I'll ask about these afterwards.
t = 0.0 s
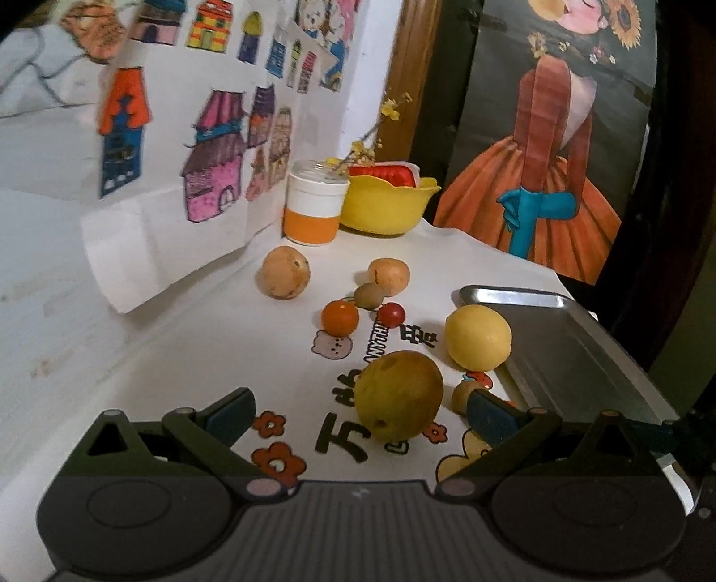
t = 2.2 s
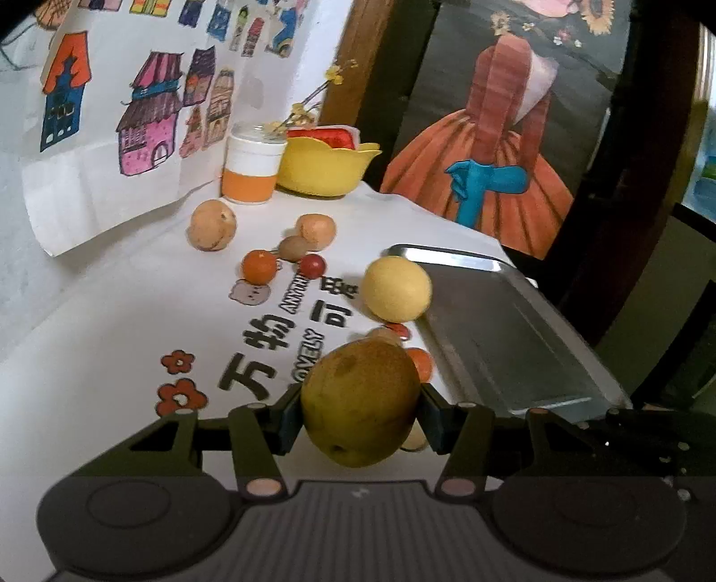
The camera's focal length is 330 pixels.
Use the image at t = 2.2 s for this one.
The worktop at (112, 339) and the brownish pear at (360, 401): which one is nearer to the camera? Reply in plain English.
The brownish pear is nearer.
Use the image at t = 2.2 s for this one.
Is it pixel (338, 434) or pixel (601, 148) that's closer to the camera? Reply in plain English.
Pixel (338, 434) is nearer.
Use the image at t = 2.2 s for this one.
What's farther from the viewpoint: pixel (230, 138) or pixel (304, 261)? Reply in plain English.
Farther: pixel (230, 138)
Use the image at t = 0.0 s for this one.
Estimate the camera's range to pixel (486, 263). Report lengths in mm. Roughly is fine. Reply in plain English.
Close to 543 mm.
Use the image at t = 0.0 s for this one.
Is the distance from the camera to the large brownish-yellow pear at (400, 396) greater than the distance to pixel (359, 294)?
No.
